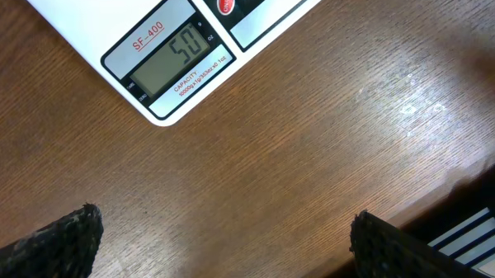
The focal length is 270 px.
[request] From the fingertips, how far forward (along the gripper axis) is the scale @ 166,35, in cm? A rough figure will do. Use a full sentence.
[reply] The gripper's remaining advance to be level with the scale @ 166,35 is 10cm.
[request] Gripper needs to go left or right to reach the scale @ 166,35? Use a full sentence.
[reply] Compared with the jaws, the scale @ 166,35 is off to the left.
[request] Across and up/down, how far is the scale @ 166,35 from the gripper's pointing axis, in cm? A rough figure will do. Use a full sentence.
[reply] To line the gripper up with the scale @ 166,35 in its own frame, it should move 4cm left and 5cm up.
